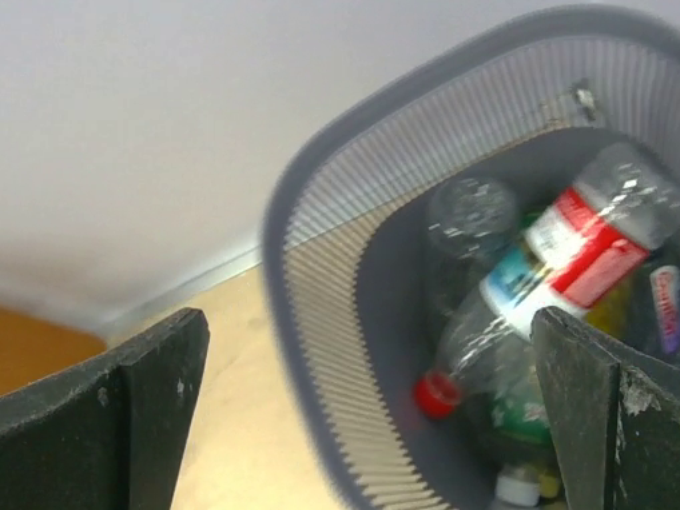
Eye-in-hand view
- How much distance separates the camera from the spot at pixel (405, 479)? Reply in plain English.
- 0.299m, roughly.
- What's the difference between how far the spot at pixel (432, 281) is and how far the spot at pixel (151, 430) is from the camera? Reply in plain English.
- The spot at pixel (432, 281) is farther by 0.312m.
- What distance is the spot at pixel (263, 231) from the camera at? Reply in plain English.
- 0.320m.
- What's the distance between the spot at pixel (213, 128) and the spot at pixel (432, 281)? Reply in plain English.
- I get 0.248m.
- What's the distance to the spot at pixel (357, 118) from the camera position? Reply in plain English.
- The spot at pixel (357, 118) sits about 0.339m away.
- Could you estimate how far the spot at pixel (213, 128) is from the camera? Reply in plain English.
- The depth is 0.528m.
